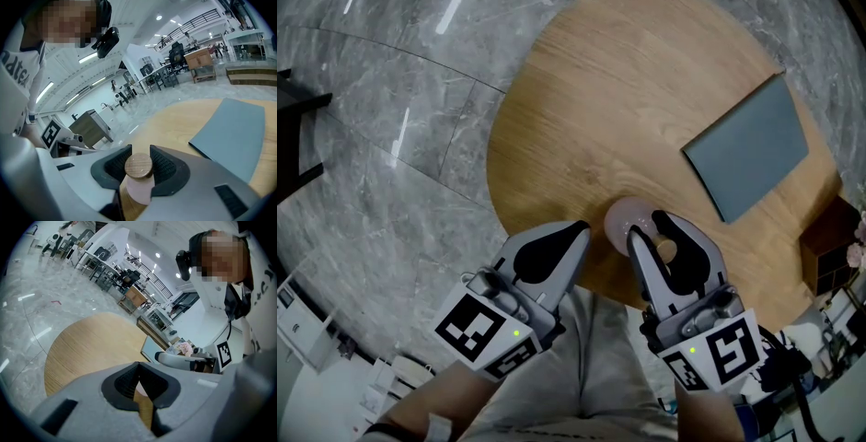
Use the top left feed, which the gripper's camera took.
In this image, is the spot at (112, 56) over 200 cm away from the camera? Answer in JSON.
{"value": true}
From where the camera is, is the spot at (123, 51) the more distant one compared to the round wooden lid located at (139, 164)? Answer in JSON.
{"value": true}
